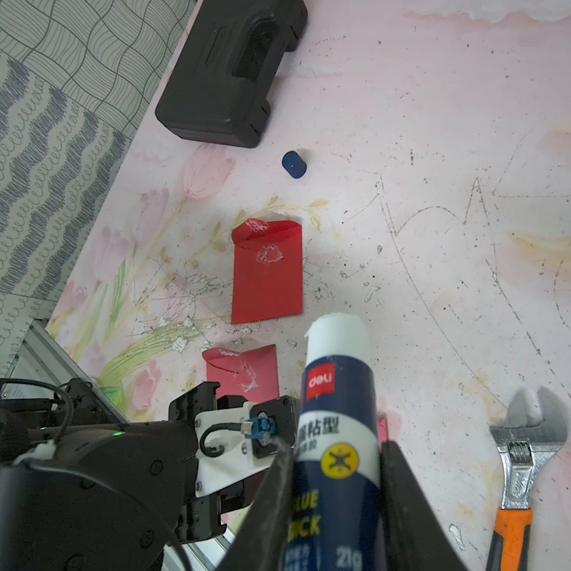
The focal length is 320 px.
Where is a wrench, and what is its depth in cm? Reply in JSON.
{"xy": [526, 445], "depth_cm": 25.9}
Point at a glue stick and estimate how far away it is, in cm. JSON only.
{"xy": [332, 538], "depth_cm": 6.3}
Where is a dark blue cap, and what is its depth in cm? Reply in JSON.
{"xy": [294, 165], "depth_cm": 42.2}
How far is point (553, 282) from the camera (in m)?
0.288
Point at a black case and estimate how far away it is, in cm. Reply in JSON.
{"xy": [211, 108], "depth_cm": 45.3}
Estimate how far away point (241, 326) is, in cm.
42.2
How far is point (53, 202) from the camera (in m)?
0.605
